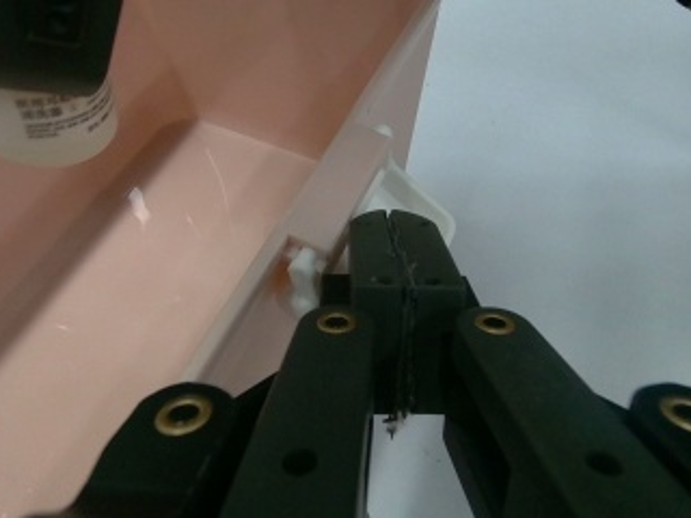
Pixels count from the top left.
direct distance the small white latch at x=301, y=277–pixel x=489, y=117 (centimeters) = 24.5
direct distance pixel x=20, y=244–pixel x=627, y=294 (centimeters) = 29.0
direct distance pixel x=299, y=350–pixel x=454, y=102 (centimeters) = 26.3
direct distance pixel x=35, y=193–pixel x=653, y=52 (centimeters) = 39.5
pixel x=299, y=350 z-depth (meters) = 0.069
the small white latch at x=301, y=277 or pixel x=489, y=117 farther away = pixel x=489, y=117
